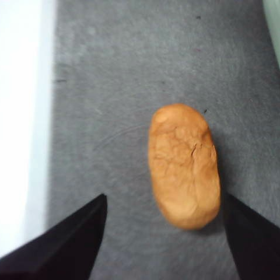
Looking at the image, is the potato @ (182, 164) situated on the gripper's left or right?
right

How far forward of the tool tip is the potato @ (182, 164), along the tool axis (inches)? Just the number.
2.3

